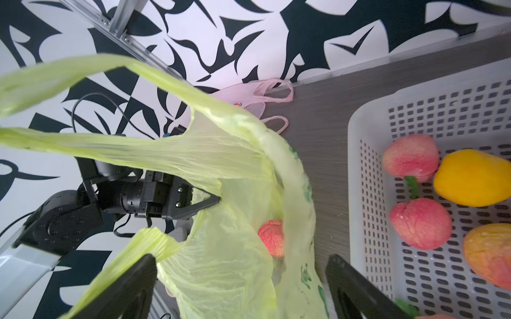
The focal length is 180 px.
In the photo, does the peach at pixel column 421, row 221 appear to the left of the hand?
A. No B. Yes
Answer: A
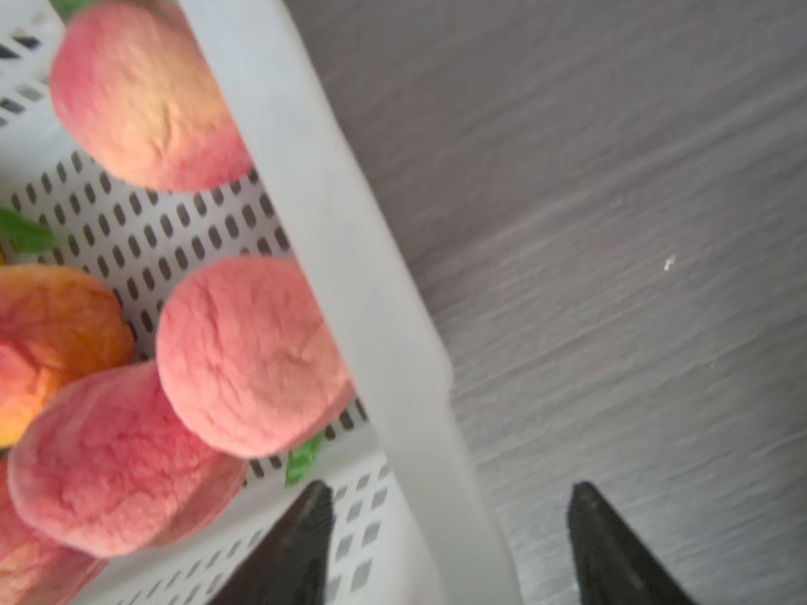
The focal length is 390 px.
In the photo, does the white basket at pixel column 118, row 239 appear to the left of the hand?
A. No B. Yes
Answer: B
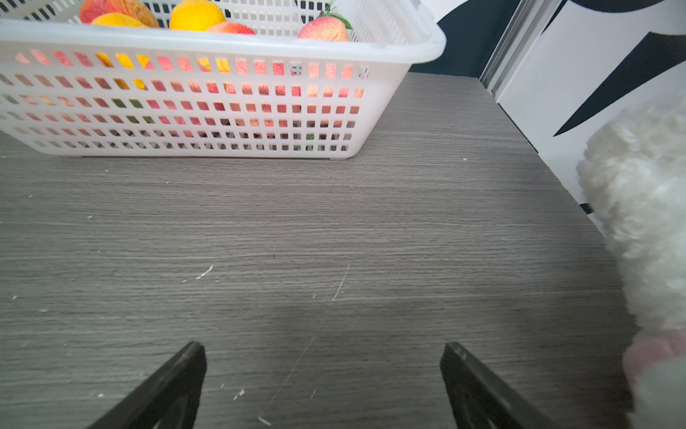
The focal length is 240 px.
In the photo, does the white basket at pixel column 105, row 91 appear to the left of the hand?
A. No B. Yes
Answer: B
